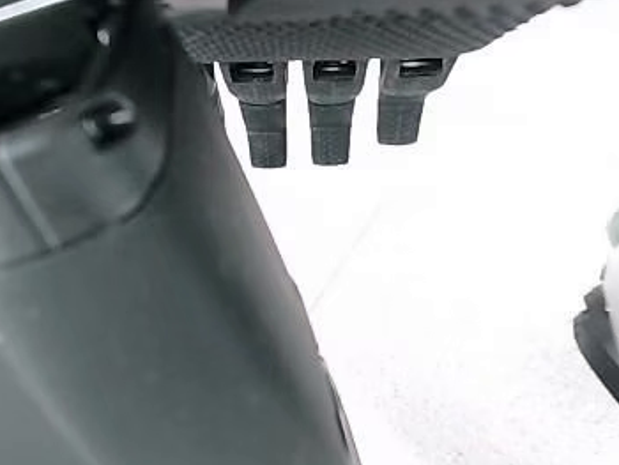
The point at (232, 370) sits 62 mm from the camera.
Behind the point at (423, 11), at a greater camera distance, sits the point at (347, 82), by 72 mm.
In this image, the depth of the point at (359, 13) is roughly 61 mm.
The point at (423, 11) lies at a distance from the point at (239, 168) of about 29 mm.
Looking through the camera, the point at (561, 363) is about 511 mm away.
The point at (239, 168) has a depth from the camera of 64 mm.
